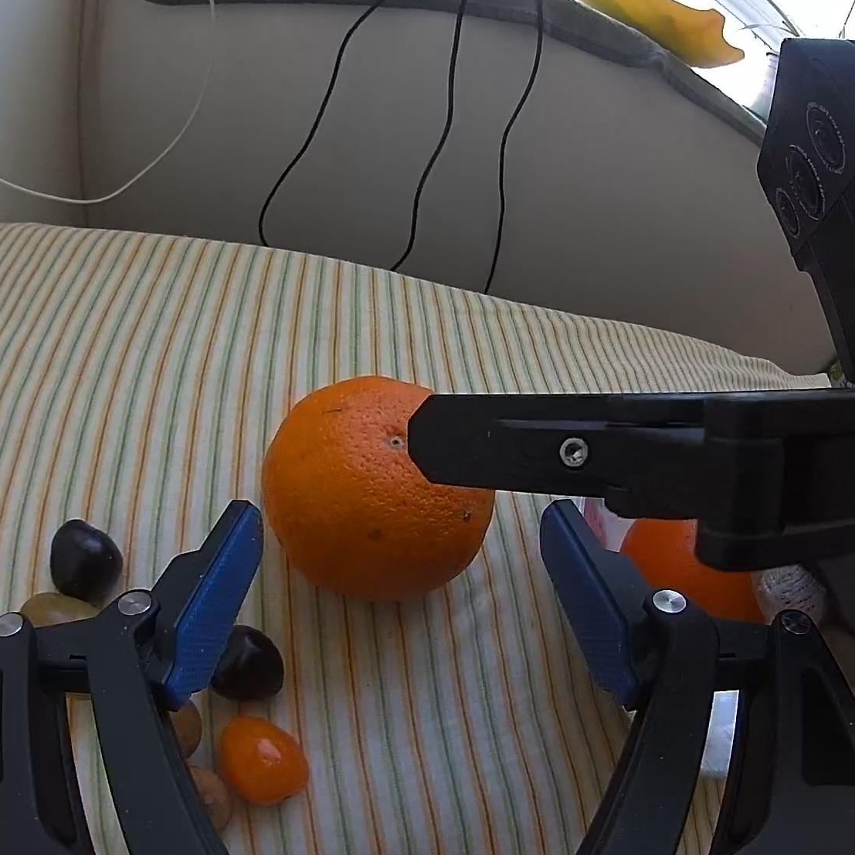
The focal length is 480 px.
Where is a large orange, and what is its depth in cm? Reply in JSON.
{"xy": [348, 504], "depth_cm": 12.2}
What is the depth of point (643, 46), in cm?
28.9
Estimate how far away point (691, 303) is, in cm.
51.7
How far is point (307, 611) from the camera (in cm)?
14.4
